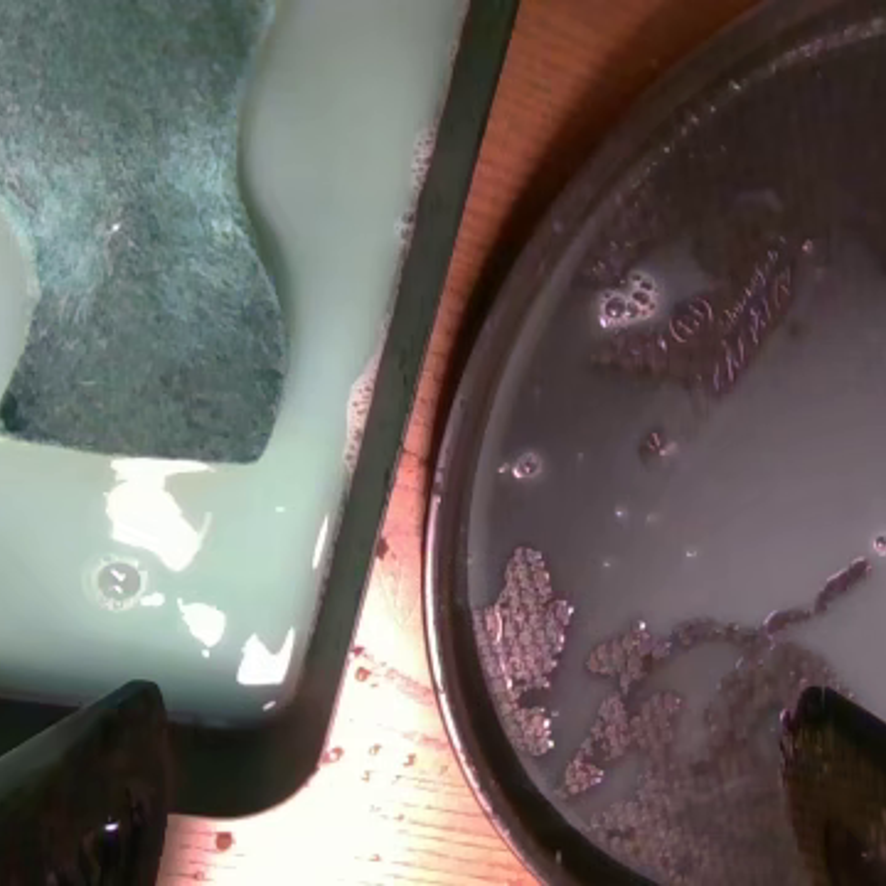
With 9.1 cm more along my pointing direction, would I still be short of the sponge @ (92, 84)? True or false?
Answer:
True
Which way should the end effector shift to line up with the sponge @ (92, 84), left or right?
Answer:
left
